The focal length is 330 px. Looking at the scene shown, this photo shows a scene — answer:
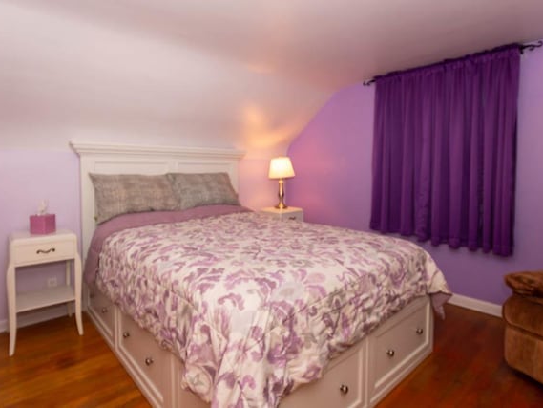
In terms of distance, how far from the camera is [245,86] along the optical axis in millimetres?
3147

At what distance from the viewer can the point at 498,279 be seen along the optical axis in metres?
2.72

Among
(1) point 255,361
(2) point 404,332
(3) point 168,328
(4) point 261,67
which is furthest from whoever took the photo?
(4) point 261,67

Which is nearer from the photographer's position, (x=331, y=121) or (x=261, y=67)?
(x=261, y=67)

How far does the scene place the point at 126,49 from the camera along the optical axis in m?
2.33

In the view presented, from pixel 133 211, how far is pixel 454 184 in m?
2.70

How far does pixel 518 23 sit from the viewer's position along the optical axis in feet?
7.13

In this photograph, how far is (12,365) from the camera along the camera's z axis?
205cm

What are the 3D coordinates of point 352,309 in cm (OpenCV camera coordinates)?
(36, 46, 145)

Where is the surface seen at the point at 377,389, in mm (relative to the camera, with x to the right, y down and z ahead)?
(543, 948, 1699)

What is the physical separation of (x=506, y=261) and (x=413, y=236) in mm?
779

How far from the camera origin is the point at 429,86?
9.86 feet

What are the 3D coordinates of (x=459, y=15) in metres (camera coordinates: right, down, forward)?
(1.18, -1.18, 2.06)

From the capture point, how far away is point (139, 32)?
87.1 inches

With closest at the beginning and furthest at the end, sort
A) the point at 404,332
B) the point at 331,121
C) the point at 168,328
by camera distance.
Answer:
1. the point at 168,328
2. the point at 404,332
3. the point at 331,121

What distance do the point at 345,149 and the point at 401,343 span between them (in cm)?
236

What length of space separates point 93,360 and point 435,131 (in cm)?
315

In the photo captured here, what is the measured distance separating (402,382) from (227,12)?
236 cm

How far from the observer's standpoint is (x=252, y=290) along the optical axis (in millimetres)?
1222

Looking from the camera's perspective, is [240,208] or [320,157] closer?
[240,208]

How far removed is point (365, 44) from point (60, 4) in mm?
1980

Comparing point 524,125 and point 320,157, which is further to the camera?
point 320,157

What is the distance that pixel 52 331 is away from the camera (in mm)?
2501
